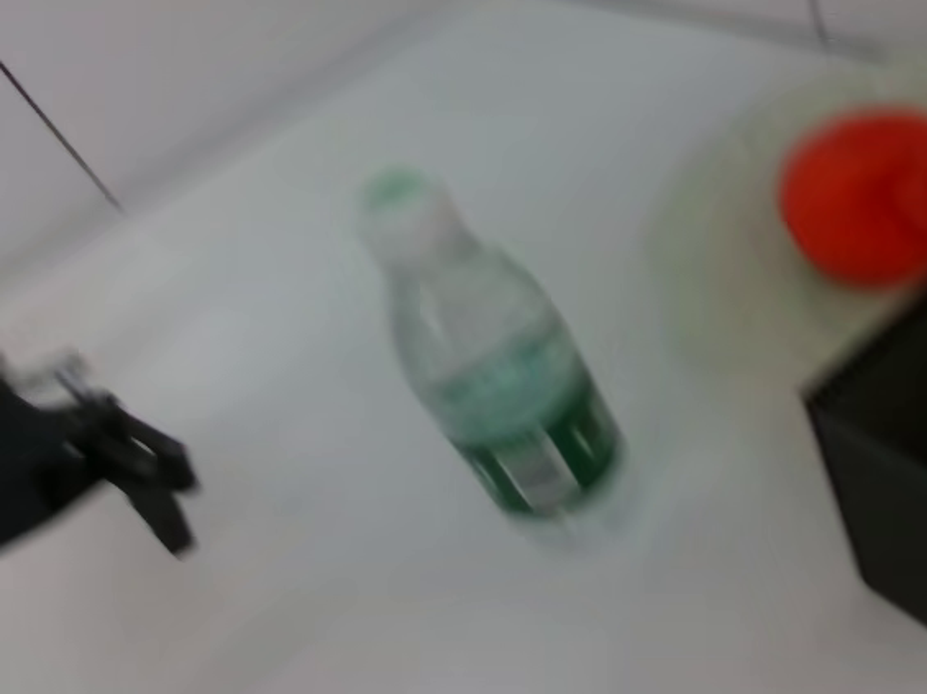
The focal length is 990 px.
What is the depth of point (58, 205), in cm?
83.5
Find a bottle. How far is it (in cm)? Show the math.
Position in the image: (486, 350)
Edges: (410, 386), (546, 296)
Apparent span = sqrt((546 - 410)^2 + (386 - 296)^2) = 163 px
Real span ≈ 6.0 cm
Depth = focal length * real span / apparent span = 990 * 6.0 / 163 = 36.4 cm
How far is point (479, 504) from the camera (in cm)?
44.8
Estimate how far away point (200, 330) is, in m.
0.667
